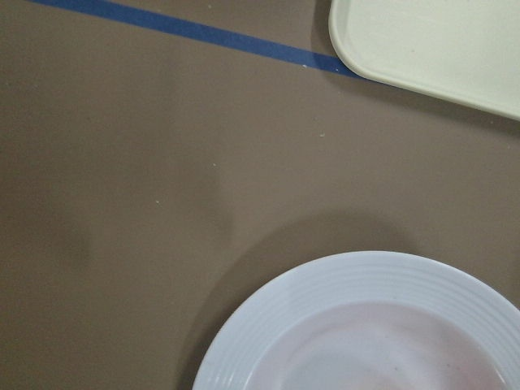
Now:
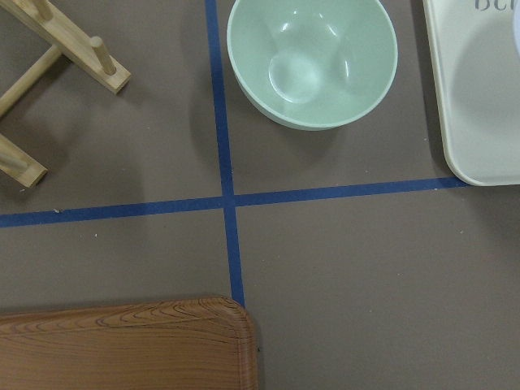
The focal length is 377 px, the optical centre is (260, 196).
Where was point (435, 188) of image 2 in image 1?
[305, 65]
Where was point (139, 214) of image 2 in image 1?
out of view
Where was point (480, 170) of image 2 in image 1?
[376, 60]
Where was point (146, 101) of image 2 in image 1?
out of view
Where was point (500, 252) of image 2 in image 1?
[368, 177]
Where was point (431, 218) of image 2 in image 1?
[285, 104]
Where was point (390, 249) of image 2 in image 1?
[212, 128]
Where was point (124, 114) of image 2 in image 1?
out of view
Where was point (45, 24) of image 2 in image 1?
out of view
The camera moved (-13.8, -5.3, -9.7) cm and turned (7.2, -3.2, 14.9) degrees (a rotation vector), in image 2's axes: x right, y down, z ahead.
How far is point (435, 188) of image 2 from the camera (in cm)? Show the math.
In image 1: (305, 65)
Lens distortion: small
Without the rotation = (305, 65) rotated by (-7.2, 3.2, -14.9) degrees = (296, 106)
Disparity in x = 296 - 435 = -139 px
Pixels from centre = 296 - 260 = 36 px
Depth = (focal length · move right - pixels from centre · move ahead) / disparity = (377 · (-13.8) - 36 · (-9.7)) / (-139) = (-5202.6 - (-349.2)) / (-139) = -4853.4 / (-139) = 34.9 cm
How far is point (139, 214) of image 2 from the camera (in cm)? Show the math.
In image 1: out of view, so can't triangulate
Depth by eye ≈ 30.8 cm
